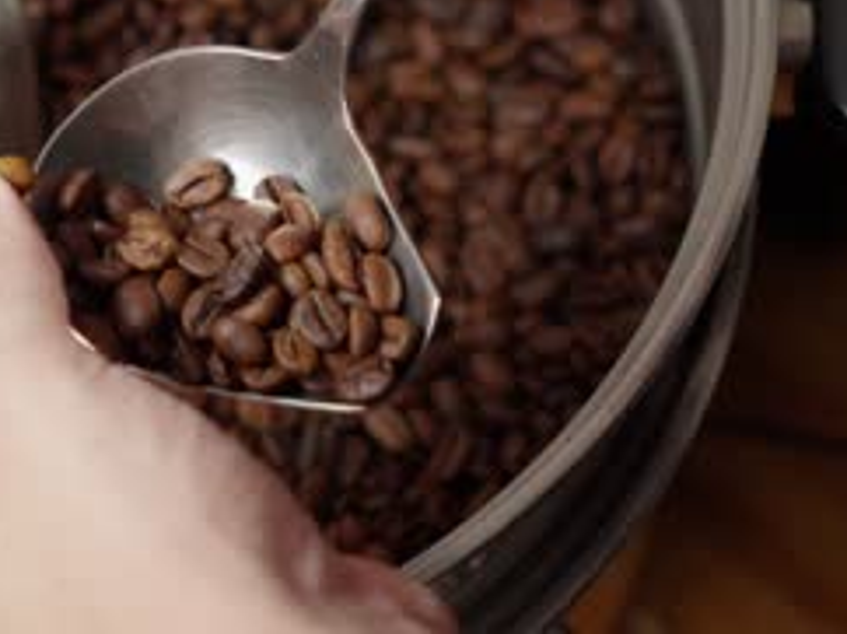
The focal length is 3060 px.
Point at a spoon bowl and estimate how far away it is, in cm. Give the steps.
Location: (246, 141)
Opposite edges: (113, 78), (439, 295)
Span in the image = sqrt((439 - 113)^2 + (295 - 78)^2) = 392 px
True span ≈ 6.9 cm
Distance = focal length * true span / span in the image = 3060 * 6.9 / 392 = 53.9 cm
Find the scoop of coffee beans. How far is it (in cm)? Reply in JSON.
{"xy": [229, 281], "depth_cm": 49.7}
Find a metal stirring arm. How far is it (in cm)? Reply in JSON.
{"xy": [5, 43], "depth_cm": 58.1}
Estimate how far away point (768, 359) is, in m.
0.694
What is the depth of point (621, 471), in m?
0.550
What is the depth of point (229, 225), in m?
0.512
